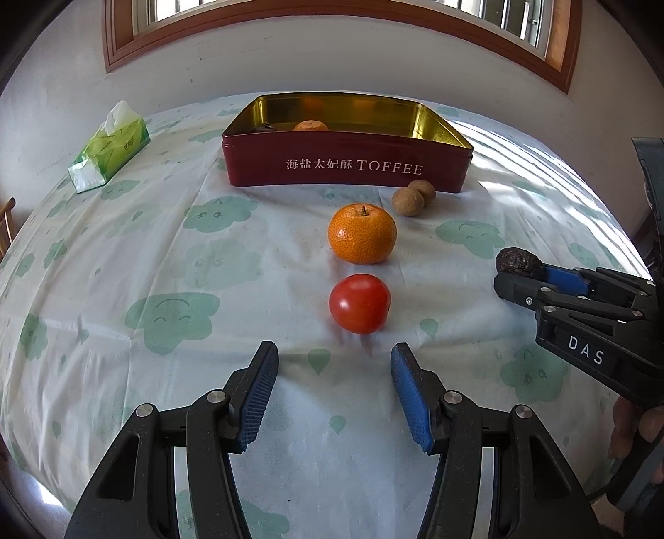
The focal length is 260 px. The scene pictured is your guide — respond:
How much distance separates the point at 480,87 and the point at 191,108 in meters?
0.796

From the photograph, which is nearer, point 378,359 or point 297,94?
point 378,359

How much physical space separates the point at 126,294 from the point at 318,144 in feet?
0.625

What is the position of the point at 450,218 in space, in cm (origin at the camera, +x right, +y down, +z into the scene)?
(10.1, -5.4, 20.1)

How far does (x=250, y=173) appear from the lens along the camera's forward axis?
0.672ft

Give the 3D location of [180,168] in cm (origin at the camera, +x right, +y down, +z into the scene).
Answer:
(-18.3, -13.4, 24.3)

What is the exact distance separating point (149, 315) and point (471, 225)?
0.851 feet

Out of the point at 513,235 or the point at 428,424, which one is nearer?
the point at 428,424

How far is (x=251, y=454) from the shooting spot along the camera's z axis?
0.308ft

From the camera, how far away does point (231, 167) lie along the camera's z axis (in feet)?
0.659

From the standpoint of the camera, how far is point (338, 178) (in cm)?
21.7

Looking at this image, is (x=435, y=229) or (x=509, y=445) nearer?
(x=509, y=445)

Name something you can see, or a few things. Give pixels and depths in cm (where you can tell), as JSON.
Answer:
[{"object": "red tomato", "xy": [360, 303], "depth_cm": 12.0}, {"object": "red toffee tin", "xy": [344, 163], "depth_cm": 20.5}, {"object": "orange mandarin", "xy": [361, 234], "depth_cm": 14.3}, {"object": "green tissue pack", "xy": [109, 148]}]

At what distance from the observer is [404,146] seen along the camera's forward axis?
0.192 metres

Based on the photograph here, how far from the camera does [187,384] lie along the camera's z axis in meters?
0.111

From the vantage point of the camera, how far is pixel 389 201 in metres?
0.209

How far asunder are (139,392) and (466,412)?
0.520ft

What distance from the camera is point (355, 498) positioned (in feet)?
0.274
